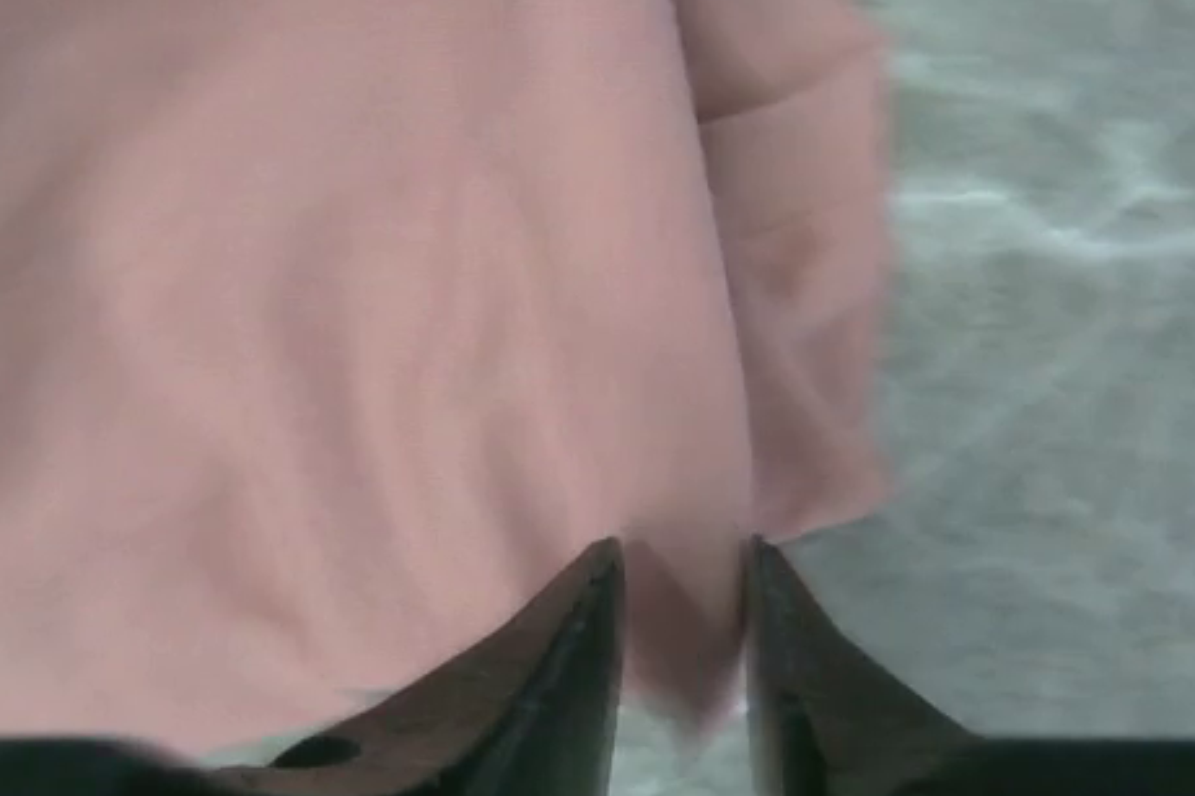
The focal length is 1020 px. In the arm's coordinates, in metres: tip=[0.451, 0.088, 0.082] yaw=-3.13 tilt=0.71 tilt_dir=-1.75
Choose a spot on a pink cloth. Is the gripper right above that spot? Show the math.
Pink cloth: at (377, 200)
Spot straight below the gripper: (667, 532)
Offset right in the picture ≈ -0.050 m
Offset up in the picture ≈ 0.055 m
Picture right, in the arm's axes = (cos(yaw), sin(yaw)) = (cos(-3.13), sin(-3.13)) = (-1.000, -0.012)
Picture up, in the arm's axes = (-sin(yaw), cos(yaw)) = (0.012, -1.000)
Move = offset right × picture right + offset up × picture up = -0.050 × (-1.000, -0.012) + 0.055 × (0.012, -1.000) = (0.051, -0.054) m
Target = tip + move = (0.451, 0.088) + (0.051, -0.054) = (0.502, 0.034) m
Length of the move = √(0.051² + (-0.054)²) = 0.074 m
Lined up (within 0.02 m)? 0.074 ≥ 0.02, so no
